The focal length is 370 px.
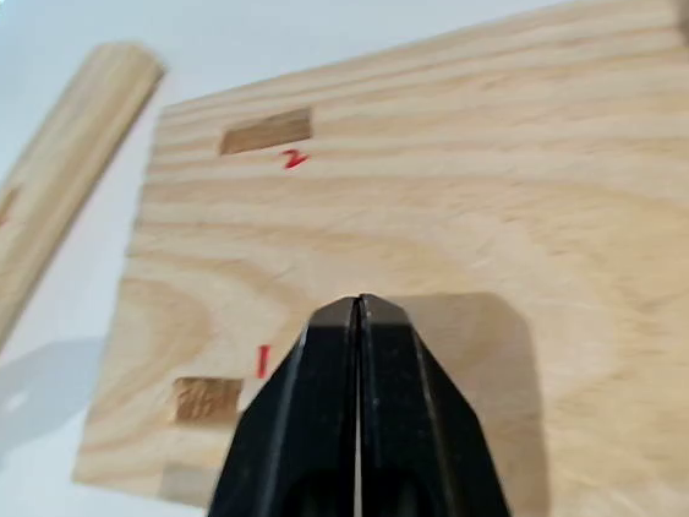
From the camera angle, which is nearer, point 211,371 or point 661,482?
point 661,482

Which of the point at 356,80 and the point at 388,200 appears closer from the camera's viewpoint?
the point at 388,200

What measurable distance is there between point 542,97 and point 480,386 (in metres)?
0.09

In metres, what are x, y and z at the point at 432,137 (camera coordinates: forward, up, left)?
(0.123, 0.039, -0.029)

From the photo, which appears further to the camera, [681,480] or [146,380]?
[146,380]

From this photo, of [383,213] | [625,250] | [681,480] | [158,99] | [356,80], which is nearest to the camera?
[681,480]

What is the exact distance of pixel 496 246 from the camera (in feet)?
0.34

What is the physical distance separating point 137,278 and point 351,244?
9.3cm

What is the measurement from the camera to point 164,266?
149mm

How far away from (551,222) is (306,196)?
3.07 inches

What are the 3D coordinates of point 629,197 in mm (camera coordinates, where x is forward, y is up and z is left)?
(94, 15, -73)

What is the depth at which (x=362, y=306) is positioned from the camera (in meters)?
0.09

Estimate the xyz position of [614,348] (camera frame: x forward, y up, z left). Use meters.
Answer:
(0.083, -0.021, -0.063)

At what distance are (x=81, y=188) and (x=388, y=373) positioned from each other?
20.1 cm

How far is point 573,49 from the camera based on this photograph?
117mm

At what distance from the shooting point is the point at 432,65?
13.6 centimetres

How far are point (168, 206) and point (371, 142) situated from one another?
91 mm

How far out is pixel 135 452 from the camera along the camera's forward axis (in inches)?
4.67

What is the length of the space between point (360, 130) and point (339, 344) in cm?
8.9

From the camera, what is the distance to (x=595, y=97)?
10.7cm

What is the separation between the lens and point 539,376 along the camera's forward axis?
3.36 inches

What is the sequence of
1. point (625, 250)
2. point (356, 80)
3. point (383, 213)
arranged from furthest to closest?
point (356, 80), point (383, 213), point (625, 250)

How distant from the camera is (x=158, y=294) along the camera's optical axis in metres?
0.14
